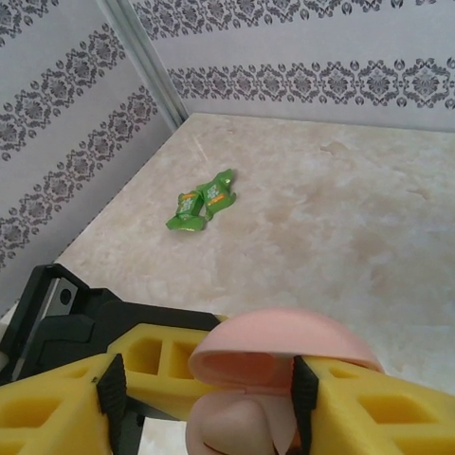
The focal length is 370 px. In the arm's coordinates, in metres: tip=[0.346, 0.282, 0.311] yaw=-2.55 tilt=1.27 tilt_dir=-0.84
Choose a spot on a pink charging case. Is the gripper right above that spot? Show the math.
Pink charging case: at (283, 341)
Where the gripper would land: (215, 377)
Gap right in the image ≈ 0.020 m
Gap up in the image ≈ 0.003 m
Image right, in the arm's axes = (cos(yaw), sin(yaw)) = (cos(-2.55), sin(-2.55)) = (-0.830, -0.558)
Image up, in the arm's axes = (-sin(yaw), cos(yaw)) = (0.558, -0.830)
Move = gap right × image right + gap up × image up = 0.020 × (-0.830, -0.558) + 0.003 × (0.558, -0.830) = (-0.015, -0.014) m
Target = tip + move = (0.346, 0.282) + (-0.015, -0.014) = (0.331, 0.268) m
Distance to move = √((-0.015)² + (-0.014)²) = 0.021 m
Lined up (within 0.02 m)? 0.021 ≥ 0.02, so no
